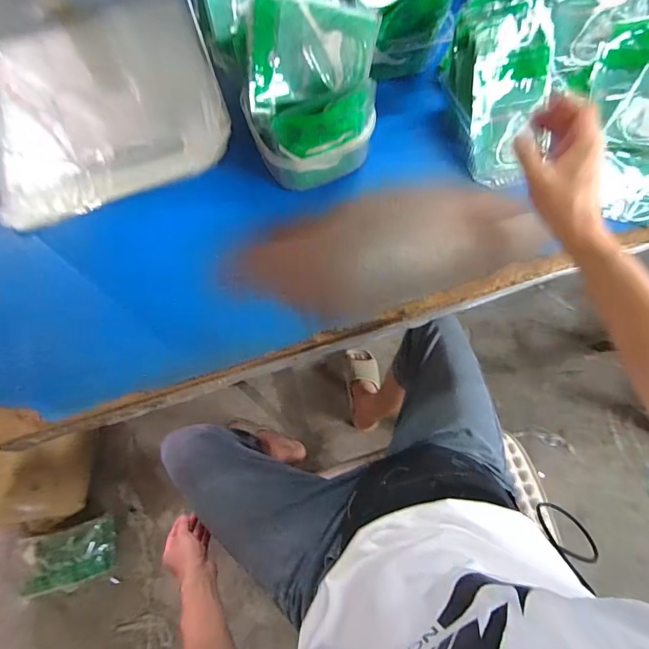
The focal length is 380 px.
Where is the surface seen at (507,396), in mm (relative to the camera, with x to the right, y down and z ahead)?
(585, 230, 1187)

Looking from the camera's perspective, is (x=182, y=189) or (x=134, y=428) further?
(x=134, y=428)

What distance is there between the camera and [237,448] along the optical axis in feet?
2.225

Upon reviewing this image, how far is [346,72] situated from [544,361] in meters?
1.059

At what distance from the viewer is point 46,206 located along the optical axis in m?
0.536

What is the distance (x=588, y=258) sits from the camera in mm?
372

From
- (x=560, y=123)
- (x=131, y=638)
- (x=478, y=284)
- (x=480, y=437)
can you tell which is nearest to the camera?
(x=560, y=123)

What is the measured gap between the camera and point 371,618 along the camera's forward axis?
1.247 feet

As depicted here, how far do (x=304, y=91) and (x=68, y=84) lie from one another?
52.4 centimetres

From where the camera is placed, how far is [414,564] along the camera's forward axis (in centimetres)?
40.3

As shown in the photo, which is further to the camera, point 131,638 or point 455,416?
point 131,638

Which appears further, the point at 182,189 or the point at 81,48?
the point at 81,48

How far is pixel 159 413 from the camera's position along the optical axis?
1274 millimetres

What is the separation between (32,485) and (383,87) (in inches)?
45.06

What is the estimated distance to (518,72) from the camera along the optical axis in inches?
19.09

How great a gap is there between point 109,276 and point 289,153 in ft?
0.992

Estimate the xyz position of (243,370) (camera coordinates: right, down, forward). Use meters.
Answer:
(-0.105, 0.062, 0.504)

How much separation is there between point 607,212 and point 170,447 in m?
0.815

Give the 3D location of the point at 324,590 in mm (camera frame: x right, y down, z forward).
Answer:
(2, 330, 471)

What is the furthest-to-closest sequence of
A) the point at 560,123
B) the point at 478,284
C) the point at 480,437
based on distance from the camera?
the point at 480,437, the point at 478,284, the point at 560,123

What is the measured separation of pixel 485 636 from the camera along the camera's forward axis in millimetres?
259

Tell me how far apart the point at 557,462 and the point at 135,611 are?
127.7cm

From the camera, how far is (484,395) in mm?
671
